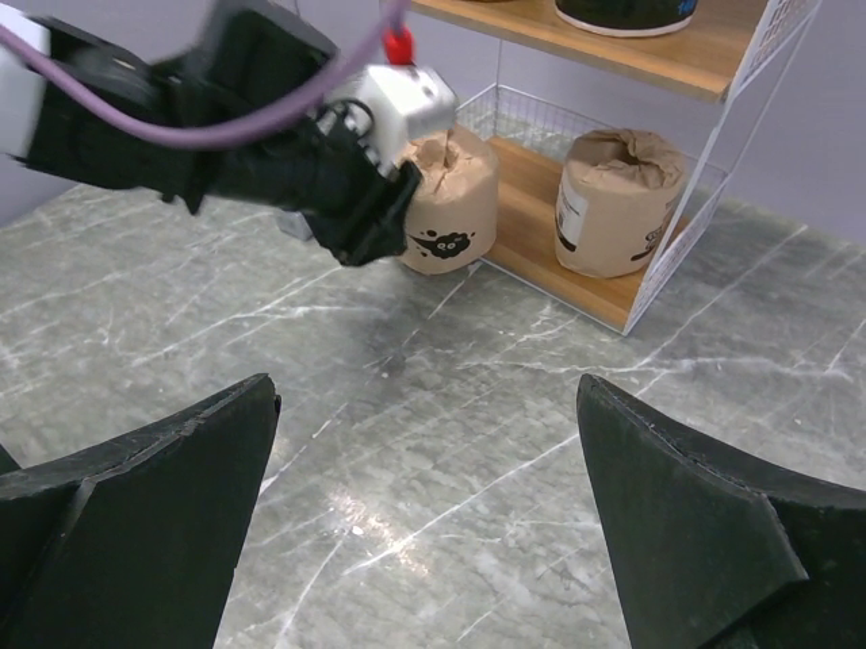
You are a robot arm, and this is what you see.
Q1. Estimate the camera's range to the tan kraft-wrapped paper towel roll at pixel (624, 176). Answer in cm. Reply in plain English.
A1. The tan kraft-wrapped paper towel roll at pixel (624, 176) has a depth from the camera of 46.5 centimetres.

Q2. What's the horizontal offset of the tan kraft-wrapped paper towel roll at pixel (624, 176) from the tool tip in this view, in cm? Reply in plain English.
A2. The lateral shift required before the jaws line up with the tan kraft-wrapped paper towel roll at pixel (624, 176) is 16.2 centimetres to the right.

